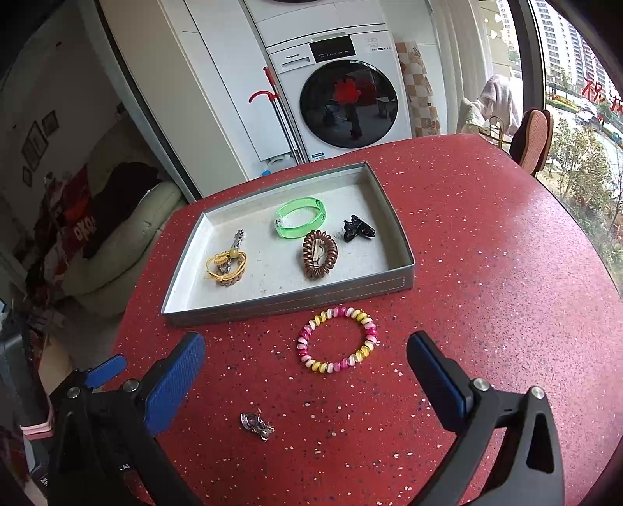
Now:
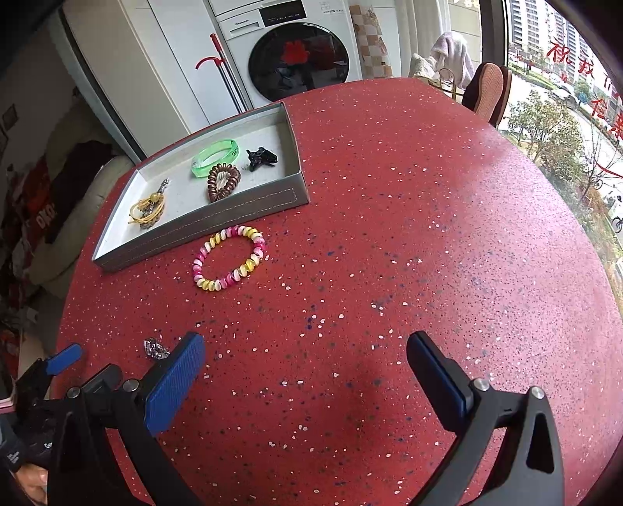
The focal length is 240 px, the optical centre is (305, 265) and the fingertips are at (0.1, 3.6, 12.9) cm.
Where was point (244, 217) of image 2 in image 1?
[351, 298]
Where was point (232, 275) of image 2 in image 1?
[347, 360]
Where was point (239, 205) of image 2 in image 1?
[350, 289]
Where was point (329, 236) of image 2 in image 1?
[434, 324]
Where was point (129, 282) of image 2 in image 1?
[209, 344]
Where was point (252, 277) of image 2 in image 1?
[365, 362]
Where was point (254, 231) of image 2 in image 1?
[364, 315]
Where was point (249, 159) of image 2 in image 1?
[344, 229]
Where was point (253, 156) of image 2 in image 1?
[350, 227]
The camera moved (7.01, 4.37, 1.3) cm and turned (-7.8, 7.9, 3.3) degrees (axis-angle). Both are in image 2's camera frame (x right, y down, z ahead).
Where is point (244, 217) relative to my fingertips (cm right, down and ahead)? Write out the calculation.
Same point in image 1: (351, 298)
Lens distortion: small
Corrected for the turn = (351, 298) rotated by (7.8, -7.9, -3.3) degrees = (318, 263)
Disparity in x = 318 - 244 = 74 px
Pixels from centre = 318 - 305 = 13 px
Depth = (focal length × move right - pixels from centre × move ahead) / disparity = (240 × 7.01 - 13 × 1.3) / 74 = (1682.4 - 16.9) / 74 = 1665.5 / 74 = 22.5 cm
Right of the camera ≈ -5.8 cm
Down from the camera ≈ -4.7 cm
Offset = (right, down, depth) - fingertips = (-5.8, -4.7, 22.5) - (0.1, 3.6, 12.9) = (-5.9, -8.3, 9.6) cm
If I closed now, would that point be between the fingertips? no
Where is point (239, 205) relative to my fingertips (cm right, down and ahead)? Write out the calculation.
Same point in image 1: (350, 289)
Lens distortion: small
Corrected for the turn = (350, 289) rotated by (7.8, -7.9, -3.3) degrees = (317, 254)
Disparity in x = 317 - 239 = 78 px
Pixels from centre = 317 - 305 = 12 px
Depth = (focal length × move right - pixels from centre × move ahead) / disparity = (240 × 7.01 - 12 × 1.3) / 78 = (1682.4 - 15.6) / 78 = 1666.8 / 78 = 21.4 cm
Right of the camera ≈ -6.1 cm
Down from the camera ≈ -5.6 cm
Offset = (right, down, depth) - fingertips = (-6.1, -5.6, 21.4) - (0.1, 3.6, 12.9) = (-6.2, -9.2, 8.5) cm
If I closed now, would that point be between the fingertips? no
